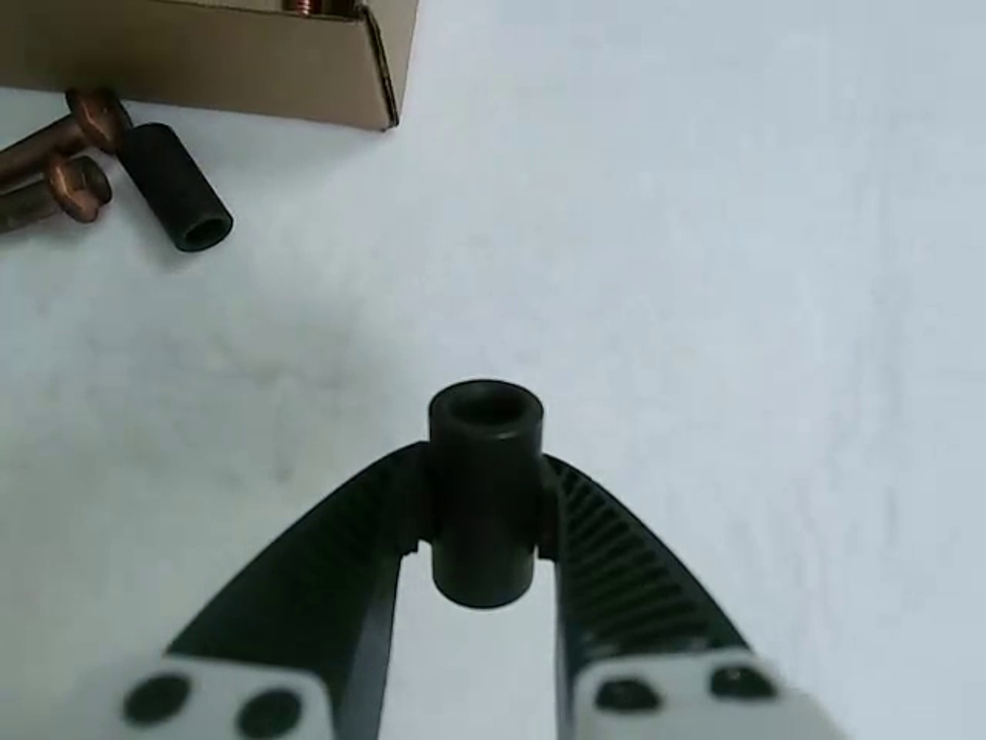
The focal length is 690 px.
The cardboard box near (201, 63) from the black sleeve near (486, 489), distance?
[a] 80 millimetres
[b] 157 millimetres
b
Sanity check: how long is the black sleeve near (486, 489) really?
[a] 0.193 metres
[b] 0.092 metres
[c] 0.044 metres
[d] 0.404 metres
c
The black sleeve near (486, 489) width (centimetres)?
2.1 centimetres
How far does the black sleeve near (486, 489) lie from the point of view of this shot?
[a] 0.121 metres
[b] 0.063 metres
a
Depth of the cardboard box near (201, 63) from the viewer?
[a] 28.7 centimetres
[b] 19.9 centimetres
b
